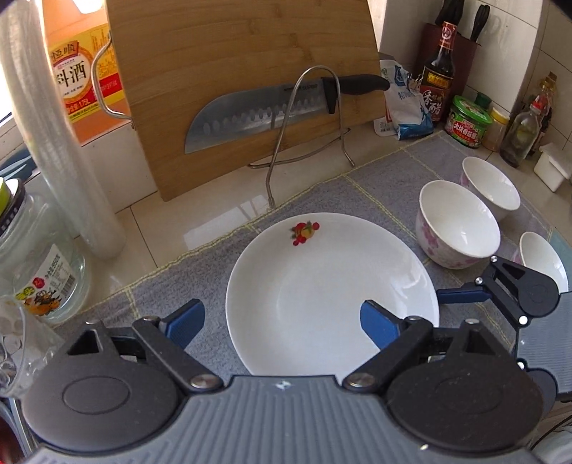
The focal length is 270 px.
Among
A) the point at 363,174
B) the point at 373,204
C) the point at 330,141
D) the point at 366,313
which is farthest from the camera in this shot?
the point at 330,141

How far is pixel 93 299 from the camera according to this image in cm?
22.5

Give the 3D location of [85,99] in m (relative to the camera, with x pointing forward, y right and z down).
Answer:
(0.187, -0.202, -0.144)

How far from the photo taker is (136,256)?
0.26 metres

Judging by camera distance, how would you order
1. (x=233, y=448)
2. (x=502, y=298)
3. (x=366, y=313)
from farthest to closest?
(x=502, y=298), (x=366, y=313), (x=233, y=448)

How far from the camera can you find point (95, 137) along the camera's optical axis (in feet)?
0.73

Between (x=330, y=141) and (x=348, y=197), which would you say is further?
(x=330, y=141)

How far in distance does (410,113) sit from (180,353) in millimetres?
505

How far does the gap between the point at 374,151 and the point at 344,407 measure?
417mm

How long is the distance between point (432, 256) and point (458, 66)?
1.555 feet

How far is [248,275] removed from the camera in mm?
224

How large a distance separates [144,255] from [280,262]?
0.492 feet

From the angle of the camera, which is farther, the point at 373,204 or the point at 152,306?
the point at 373,204

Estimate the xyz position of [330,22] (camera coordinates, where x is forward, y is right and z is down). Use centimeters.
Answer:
(25.4, 6.2, -28.0)

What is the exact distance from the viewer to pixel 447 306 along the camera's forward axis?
235 mm

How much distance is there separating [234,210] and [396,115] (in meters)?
0.34

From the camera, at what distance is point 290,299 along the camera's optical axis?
238 mm

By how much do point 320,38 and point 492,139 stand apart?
486 mm

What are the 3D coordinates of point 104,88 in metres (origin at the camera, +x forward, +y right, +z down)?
(0.196, -0.184, -0.157)

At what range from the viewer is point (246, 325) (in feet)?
0.65

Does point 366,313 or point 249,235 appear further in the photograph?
point 249,235

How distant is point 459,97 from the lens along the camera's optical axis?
0.44 metres

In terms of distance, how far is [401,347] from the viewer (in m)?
0.08
